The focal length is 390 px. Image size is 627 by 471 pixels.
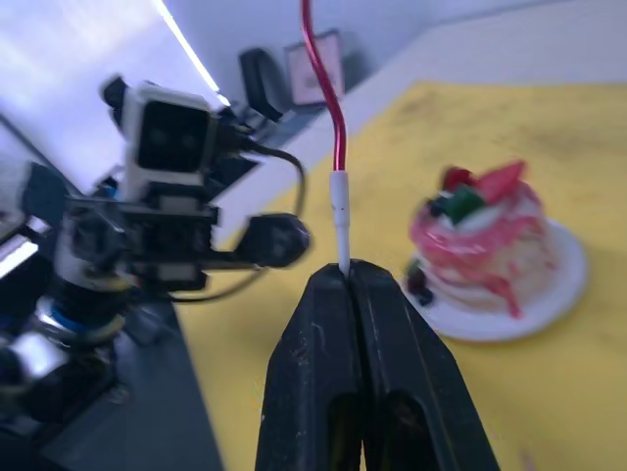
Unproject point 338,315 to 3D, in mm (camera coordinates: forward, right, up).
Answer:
(70, 4, -15)

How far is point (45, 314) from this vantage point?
32.3 cm

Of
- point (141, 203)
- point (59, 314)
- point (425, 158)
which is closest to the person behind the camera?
point (141, 203)

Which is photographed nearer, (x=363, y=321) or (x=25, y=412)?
(x=363, y=321)

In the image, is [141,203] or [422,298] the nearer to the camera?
[141,203]

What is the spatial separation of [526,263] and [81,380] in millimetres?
372

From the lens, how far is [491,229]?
0.224 metres

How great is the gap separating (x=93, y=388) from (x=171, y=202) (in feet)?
0.816

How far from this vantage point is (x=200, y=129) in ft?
0.745

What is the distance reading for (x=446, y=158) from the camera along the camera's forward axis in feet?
1.392

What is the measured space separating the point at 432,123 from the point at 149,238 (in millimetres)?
408

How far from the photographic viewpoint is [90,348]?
13.50 inches

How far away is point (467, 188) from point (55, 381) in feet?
1.176

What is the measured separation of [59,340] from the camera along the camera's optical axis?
0.327m

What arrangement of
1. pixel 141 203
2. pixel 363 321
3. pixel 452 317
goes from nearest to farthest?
pixel 363 321
pixel 141 203
pixel 452 317

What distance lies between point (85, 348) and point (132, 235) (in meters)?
0.202

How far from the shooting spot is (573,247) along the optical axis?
0.826 feet

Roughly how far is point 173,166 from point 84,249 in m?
0.069

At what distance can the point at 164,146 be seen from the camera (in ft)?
0.730

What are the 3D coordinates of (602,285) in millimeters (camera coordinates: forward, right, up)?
(241, 182, -32)

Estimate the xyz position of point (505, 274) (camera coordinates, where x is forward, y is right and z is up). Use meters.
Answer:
(0.230, 0.115, -0.024)

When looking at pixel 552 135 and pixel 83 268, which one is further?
pixel 552 135

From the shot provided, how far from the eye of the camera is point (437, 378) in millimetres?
61
